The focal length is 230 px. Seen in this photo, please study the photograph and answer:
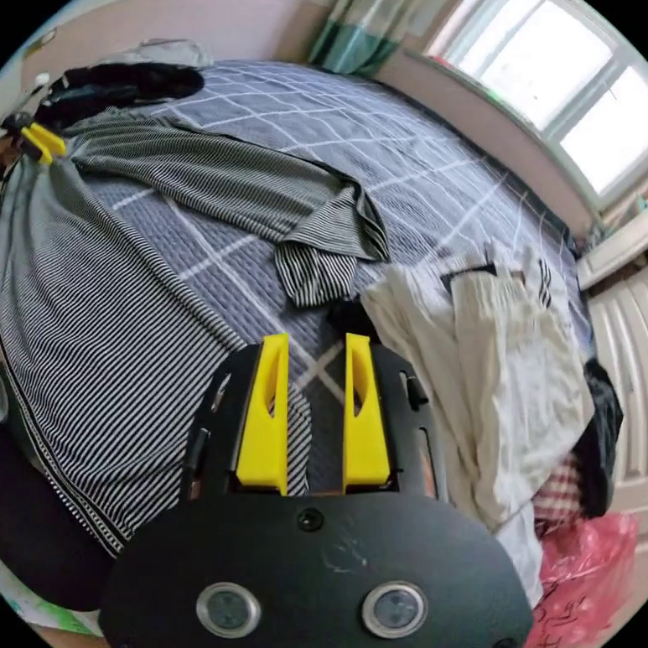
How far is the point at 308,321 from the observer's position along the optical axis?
0.814ft

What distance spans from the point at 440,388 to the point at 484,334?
0.187 feet

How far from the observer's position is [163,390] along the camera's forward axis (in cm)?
17.2

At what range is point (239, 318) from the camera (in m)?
0.225

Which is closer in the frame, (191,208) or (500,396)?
(500,396)

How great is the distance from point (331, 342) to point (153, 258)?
0.713 ft

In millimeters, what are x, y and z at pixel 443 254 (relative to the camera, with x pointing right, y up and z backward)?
(206, 124, -370)

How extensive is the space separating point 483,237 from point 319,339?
0.498m

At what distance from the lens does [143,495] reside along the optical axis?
128 millimetres

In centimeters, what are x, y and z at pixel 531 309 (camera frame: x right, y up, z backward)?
(23.0, 2.0, -19.9)

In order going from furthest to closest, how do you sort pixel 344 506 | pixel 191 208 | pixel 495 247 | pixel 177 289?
pixel 495 247 > pixel 191 208 > pixel 177 289 > pixel 344 506

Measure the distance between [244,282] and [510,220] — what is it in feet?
2.935

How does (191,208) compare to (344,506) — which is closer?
(344,506)

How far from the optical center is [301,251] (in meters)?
0.271

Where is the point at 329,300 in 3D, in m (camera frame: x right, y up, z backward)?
(0.005, 0.026, -0.255)

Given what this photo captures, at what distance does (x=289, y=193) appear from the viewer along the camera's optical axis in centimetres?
30.5

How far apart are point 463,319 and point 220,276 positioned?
240 mm

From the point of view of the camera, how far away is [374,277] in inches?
11.79

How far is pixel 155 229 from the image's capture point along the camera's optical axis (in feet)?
0.768

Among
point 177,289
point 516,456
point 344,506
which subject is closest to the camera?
point 344,506

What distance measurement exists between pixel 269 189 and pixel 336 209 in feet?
0.324

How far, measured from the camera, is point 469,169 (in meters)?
0.704

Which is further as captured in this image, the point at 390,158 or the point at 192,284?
the point at 390,158
